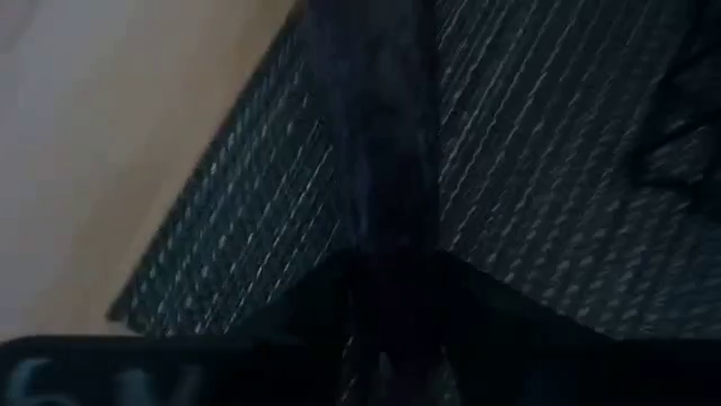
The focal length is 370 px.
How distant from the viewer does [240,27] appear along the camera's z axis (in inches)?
4.51

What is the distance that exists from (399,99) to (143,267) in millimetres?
89

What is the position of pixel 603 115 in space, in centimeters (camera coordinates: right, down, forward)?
(8.0, -3.0, 12.1)

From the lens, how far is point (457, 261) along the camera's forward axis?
0.095 metres

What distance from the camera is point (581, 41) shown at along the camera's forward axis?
12.1 cm

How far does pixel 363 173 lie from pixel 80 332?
0.314 feet

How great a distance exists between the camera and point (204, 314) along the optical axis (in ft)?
0.356

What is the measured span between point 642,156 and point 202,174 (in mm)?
143

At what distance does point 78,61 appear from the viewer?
0.111 metres

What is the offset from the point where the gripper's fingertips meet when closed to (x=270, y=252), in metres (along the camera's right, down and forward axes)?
(-0.038, -0.005, 0.001)

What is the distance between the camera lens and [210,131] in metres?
0.112

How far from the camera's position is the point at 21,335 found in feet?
0.346

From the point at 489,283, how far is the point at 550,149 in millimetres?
61

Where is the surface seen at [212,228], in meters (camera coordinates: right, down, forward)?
(-0.045, 0.007, 0.110)

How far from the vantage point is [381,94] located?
98mm

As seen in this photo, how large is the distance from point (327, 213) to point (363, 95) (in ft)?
0.121

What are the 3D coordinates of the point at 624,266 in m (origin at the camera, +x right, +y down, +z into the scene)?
(0.087, 0.020, 0.120)

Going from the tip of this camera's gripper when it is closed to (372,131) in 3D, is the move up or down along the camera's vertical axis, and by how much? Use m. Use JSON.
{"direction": "up", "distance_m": 0.039}

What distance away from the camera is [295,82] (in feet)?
0.373

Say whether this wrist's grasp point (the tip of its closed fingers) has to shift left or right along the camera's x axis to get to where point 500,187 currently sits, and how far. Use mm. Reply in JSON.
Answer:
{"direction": "right", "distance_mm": 34}

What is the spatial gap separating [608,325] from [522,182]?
5.5 centimetres

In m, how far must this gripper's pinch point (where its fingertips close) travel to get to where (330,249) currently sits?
0.021
